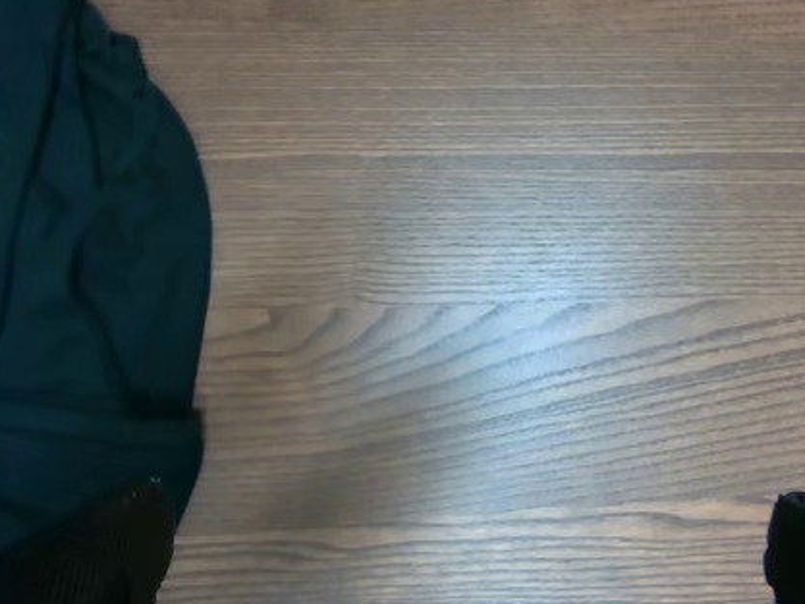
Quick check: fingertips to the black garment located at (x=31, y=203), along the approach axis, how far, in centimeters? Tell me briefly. About 23.2 cm, forward only.
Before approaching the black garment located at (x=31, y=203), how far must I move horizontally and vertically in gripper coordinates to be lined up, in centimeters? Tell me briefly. It's 22.4 cm left and 2.6 cm down.
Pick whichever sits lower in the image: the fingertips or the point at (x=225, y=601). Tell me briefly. In the image, the point at (x=225, y=601) appears lower than the fingertips.
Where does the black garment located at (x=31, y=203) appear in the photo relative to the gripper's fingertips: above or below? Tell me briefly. In the photo, the black garment located at (x=31, y=203) is above the gripper's fingertips.
